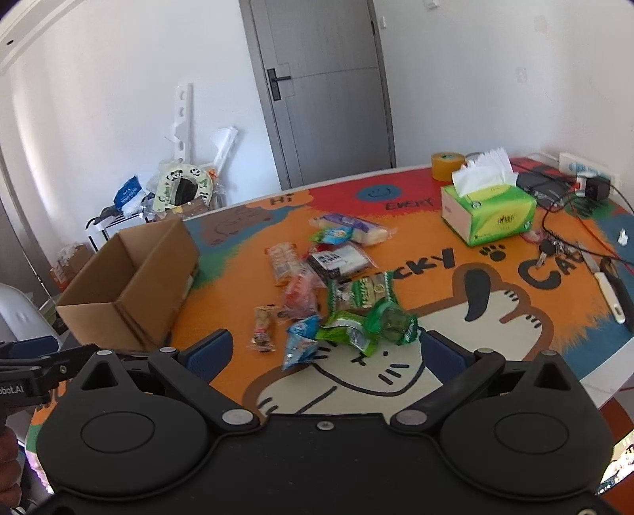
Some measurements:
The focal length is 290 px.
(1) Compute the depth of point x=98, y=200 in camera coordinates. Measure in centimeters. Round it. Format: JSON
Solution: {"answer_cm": 188}
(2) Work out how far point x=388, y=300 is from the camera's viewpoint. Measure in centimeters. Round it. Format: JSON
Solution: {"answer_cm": 32}
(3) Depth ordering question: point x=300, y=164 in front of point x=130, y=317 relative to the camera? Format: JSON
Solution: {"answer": false}
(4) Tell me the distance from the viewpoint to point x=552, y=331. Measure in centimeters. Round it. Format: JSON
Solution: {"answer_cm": 25}
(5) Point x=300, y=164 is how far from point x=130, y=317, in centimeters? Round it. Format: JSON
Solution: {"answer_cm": 192}
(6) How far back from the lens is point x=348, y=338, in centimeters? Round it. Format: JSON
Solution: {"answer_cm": 29}
